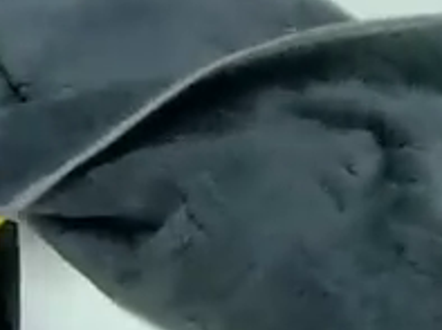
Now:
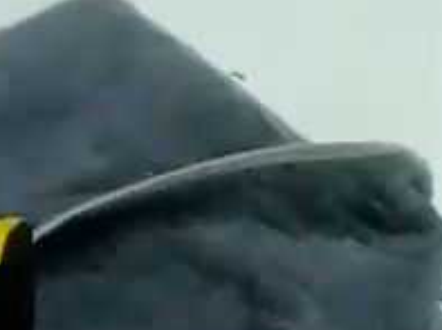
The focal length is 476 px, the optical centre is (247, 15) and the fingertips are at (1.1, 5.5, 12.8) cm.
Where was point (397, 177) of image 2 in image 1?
out of view
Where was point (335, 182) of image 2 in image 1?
[431, 46]
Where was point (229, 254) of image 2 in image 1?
[345, 108]
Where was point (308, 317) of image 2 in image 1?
[424, 159]
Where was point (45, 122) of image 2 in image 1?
[150, 17]
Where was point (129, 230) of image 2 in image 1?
[248, 93]
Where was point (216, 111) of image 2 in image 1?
[303, 13]
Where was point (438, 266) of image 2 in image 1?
out of view
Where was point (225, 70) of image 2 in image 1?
out of view
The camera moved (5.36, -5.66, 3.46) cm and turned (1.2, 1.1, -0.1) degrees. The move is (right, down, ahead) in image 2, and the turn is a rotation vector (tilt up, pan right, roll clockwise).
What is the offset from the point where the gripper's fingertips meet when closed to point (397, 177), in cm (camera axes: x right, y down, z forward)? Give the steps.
Same point in image 1: out of view, so can't triangulate
Depth ≈ 20.3 cm
Right of the camera ≈ 6.9 cm
Down from the camera ≈ 7.5 cm
Offset = (right, down, depth) - fingertips = (6.9, 7.5, 20.3) - (1.1, 5.5, 12.8) = (5.8, 2.0, 7.5) cm
Between the fingers? no
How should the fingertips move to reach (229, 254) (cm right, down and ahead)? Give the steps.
Same point in image 1: (345, 108)
Lens distortion: too large to triangulate
Depth ≈ 19.0 cm
Right of the camera ≈ -0.8 cm
Down from the camera ≈ 10.5 cm
Offset = (right, down, depth) - fingertips = (-0.8, 10.5, 19.0) - (1.1, 5.5, 12.8) = (-1.9, 5.0, 6.2) cm
Between the fingers? no
